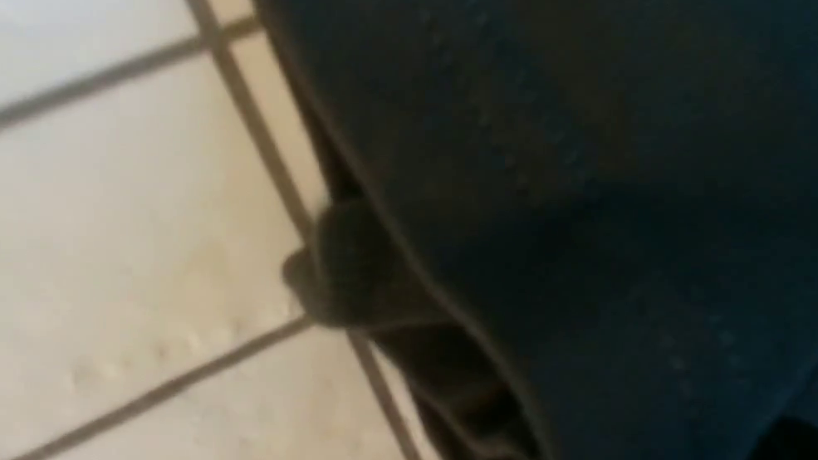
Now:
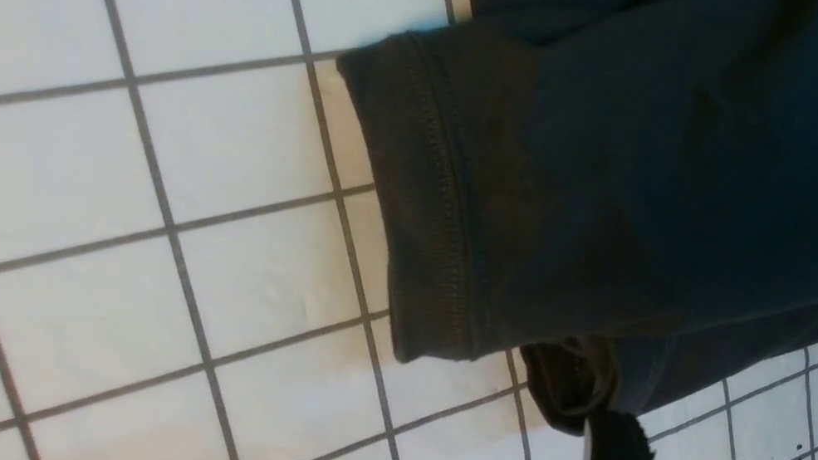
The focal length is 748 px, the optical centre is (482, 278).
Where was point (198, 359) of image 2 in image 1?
out of view
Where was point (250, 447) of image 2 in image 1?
out of view
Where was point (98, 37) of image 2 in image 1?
out of view
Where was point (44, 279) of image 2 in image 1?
out of view
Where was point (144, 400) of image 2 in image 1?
out of view
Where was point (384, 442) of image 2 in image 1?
out of view
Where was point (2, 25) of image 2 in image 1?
out of view
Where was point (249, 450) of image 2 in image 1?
out of view
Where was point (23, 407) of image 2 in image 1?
out of view
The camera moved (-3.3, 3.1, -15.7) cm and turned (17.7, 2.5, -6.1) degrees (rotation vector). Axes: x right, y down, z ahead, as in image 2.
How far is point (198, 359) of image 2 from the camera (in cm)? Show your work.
Match in image 1: out of view, so can't triangulate
Estimated depth ≈ 21.3 cm
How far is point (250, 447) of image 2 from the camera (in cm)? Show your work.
Match in image 1: out of view, so can't triangulate
Estimated depth ≈ 22.3 cm
